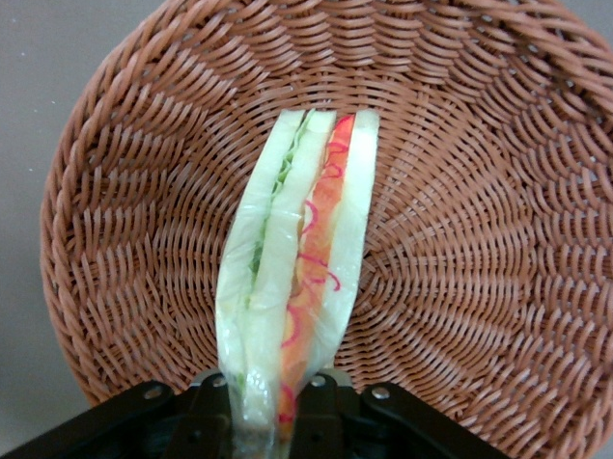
> Does the point at (255, 434) appear closer to the camera than the point at (496, 200) in this picture? Yes or no?
yes
> I need to know which is nearer the camera, the point at (39, 355) or the basket at pixel (459, 238).
the basket at pixel (459, 238)
> Looking at this photo, would you say the point at (132, 279) is nearer to the camera than the point at (590, 123)? Yes or no?
no
